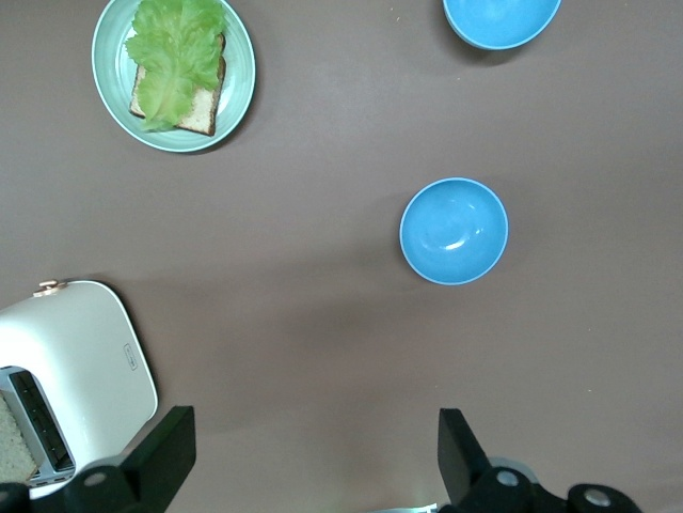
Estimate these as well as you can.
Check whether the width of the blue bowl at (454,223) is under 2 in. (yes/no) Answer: No.
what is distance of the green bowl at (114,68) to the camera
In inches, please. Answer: 20.1 in.
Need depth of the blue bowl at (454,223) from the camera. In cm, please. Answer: 54.8 cm.
